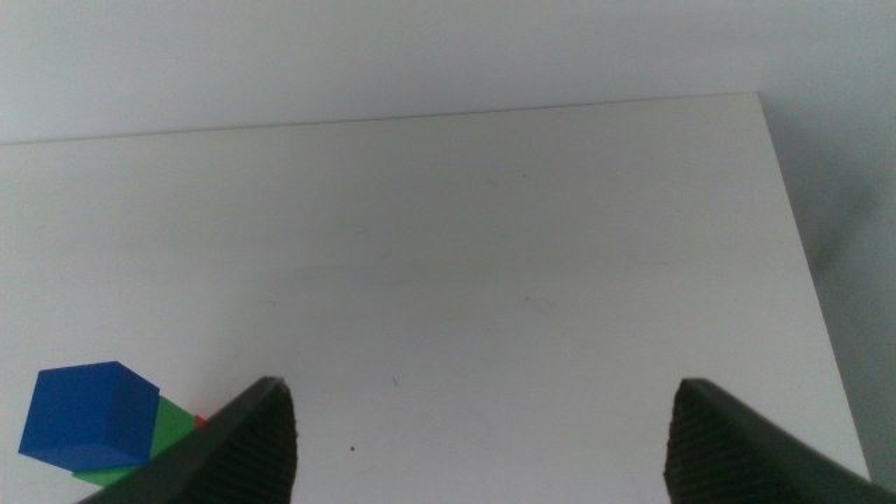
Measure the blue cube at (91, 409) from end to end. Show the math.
Real span ≈ 6.6 cm
Endpoints: (81, 470), (99, 363)
Apparent span = √((99 − 81)² + (470 − 363)²) = 109 px
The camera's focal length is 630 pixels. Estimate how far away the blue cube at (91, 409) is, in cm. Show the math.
Depth = focal length × real span ÷ apparent span = 630 × 6.6 ÷ 109 = 38.1 cm
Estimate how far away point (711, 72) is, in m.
0.620
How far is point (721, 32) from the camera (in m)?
0.581
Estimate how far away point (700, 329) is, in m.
0.508
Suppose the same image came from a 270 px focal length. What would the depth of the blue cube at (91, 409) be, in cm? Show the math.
Depth = focal length × real span ÷ apparent span = 270 × 6.6 ÷ 109 = 16.3 cm
